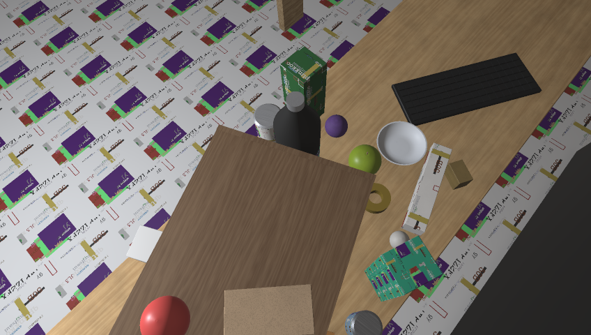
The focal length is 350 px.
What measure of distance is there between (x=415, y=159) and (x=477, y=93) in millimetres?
258

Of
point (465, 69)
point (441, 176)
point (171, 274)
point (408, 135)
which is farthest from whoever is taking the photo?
point (465, 69)

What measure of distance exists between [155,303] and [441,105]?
781 millimetres

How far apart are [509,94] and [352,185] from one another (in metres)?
0.584

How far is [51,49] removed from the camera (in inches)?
83.47

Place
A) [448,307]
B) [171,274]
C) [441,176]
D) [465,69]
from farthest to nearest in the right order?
[448,307] > [465,69] > [441,176] > [171,274]

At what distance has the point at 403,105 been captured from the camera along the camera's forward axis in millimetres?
906

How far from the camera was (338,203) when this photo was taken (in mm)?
590

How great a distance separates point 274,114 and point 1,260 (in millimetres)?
1640

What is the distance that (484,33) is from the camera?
39.58 inches

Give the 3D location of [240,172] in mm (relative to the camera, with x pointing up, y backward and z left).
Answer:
(-8, -620, 98)

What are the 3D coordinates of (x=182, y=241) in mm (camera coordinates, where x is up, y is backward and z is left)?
(-121, -575, 185)

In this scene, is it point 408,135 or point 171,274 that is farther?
point 408,135

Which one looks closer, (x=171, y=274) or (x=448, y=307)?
(x=171, y=274)

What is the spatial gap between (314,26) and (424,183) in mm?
1587

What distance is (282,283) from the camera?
0.543m

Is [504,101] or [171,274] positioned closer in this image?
[171,274]

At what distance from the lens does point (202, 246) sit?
0.571 m

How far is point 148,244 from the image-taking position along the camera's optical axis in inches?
28.55

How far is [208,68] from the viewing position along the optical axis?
201.3 centimetres

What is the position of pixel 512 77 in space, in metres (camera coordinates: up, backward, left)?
(0.234, -0.921, -0.568)

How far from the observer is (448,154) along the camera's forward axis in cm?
81.6

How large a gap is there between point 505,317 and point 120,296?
1.119 m
